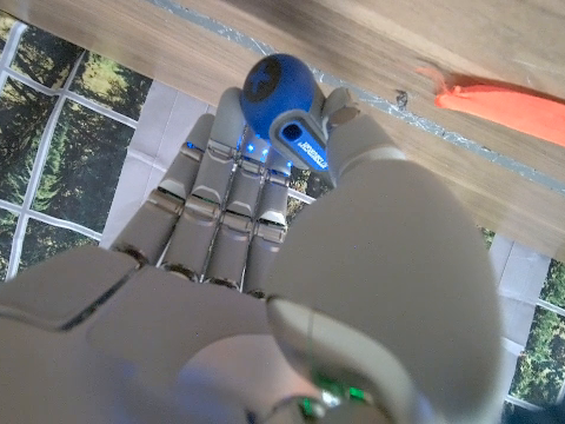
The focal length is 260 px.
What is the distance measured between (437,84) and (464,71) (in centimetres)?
2.0

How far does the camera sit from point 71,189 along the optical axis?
0.430 metres

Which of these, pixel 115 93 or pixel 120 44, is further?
pixel 115 93

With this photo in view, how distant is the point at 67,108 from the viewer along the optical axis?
42.0cm

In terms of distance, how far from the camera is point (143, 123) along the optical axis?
1.466ft

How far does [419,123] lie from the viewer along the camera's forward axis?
24.7 cm

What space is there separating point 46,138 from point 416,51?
541 millimetres

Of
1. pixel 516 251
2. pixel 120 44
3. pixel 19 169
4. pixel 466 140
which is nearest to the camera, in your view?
pixel 466 140

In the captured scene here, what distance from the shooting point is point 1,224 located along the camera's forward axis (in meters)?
0.409

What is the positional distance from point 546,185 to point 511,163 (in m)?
0.052

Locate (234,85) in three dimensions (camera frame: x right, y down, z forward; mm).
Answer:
(-61, -146, 329)

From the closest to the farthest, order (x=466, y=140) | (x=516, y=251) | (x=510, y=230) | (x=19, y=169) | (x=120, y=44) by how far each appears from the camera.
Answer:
(x=466, y=140) < (x=120, y=44) < (x=19, y=169) < (x=510, y=230) < (x=516, y=251)

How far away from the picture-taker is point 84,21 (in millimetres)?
312

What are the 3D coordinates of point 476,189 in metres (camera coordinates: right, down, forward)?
(0.244, -0.026, 0.358)

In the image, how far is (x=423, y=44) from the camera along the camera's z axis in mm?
159

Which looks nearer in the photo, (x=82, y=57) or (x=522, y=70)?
(x=522, y=70)

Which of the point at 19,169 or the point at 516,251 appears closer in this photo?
the point at 19,169

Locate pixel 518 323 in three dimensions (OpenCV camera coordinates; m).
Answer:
(0.492, 0.218, 0.590)

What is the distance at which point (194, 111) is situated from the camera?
0.463 m

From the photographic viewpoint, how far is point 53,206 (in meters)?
0.427

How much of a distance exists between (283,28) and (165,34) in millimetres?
151

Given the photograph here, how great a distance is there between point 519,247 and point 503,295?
96 mm

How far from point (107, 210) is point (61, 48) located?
0.892 ft
